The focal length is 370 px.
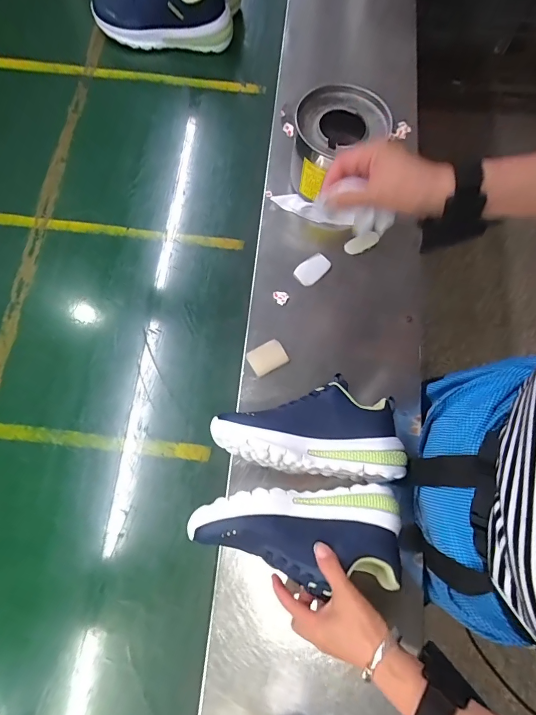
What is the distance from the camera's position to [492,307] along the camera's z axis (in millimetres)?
1418

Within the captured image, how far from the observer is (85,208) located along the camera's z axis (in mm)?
649

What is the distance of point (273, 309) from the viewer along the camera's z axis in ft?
1.918

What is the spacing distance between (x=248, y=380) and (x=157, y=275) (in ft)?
0.777

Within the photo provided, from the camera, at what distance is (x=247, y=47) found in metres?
0.781

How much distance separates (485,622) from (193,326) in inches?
20.33

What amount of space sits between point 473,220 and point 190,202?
0.466 metres

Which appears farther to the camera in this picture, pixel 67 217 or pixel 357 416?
pixel 67 217

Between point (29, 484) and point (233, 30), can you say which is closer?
point (29, 484)

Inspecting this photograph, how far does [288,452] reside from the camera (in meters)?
0.434

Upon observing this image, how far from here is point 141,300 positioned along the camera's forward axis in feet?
1.978

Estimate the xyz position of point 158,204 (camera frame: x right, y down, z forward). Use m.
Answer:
(-0.193, -0.269, 0.655)

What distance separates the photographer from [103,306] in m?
0.600

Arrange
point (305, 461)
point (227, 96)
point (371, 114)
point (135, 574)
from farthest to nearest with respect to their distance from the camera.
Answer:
1. point (227, 96)
2. point (371, 114)
3. point (135, 574)
4. point (305, 461)

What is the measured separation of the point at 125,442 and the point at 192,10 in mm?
791

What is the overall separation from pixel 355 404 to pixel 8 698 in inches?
21.95

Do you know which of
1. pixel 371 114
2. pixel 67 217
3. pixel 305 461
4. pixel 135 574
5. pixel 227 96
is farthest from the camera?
pixel 227 96

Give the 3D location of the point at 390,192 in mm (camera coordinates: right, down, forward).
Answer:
(124, -168, 378)

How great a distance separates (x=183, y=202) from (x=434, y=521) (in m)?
0.619

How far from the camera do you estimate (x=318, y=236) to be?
2.070 feet

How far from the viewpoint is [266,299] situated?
1.909 ft

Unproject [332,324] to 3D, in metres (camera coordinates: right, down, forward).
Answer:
(0.103, -0.052, 0.592)

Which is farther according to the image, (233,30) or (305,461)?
(233,30)
